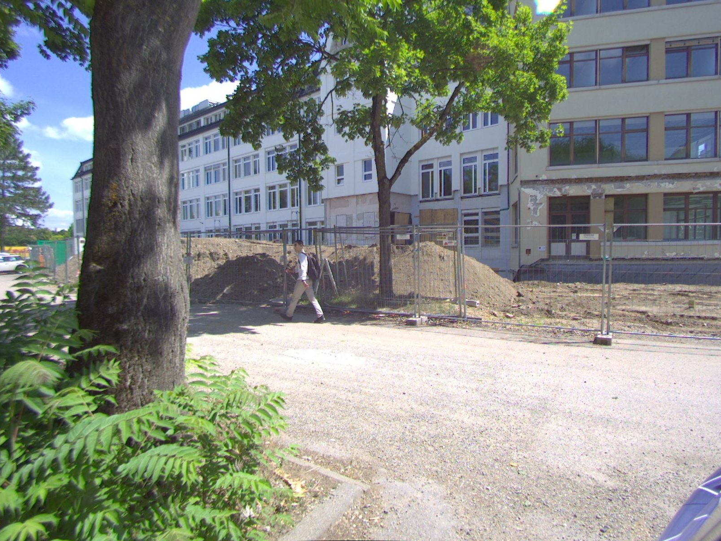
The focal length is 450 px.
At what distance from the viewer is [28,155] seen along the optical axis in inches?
2178

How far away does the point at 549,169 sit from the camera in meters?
25.6

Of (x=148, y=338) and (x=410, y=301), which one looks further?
(x=410, y=301)

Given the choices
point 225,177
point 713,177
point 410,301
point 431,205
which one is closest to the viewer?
point 410,301

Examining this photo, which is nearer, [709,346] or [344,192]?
[709,346]

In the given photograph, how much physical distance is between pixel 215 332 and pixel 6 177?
60.8 metres

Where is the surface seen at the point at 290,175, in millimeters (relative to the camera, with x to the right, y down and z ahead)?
(-2209, -2877, 14067)

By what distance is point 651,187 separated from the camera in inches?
964

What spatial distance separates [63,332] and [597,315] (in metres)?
11.6

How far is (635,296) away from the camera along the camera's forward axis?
14.4 meters

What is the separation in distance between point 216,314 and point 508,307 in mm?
7805

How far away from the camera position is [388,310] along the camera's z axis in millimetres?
9842

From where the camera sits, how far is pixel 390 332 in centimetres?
839

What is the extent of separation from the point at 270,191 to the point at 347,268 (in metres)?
37.6

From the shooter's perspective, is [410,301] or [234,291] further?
[234,291]

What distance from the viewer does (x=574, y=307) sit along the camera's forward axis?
1237 cm

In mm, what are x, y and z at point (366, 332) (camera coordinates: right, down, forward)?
(113, 1111, 8381)

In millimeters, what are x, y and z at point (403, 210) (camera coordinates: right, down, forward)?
(3537, -4778, 36788)

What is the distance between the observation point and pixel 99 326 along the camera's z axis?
8.90m

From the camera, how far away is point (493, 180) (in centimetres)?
4017

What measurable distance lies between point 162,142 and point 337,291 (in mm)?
9676

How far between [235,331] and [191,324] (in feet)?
4.82

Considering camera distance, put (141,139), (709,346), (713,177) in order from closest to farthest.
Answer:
(141,139), (709,346), (713,177)
